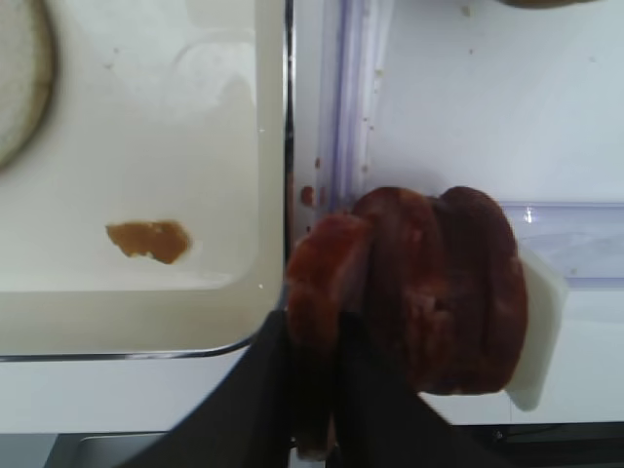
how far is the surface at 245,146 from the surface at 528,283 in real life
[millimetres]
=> 91 mm
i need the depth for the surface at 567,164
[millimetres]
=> 163 mm
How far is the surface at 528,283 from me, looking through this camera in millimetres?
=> 118 mm
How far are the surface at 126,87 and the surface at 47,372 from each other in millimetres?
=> 117 mm
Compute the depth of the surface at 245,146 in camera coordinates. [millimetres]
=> 151 mm
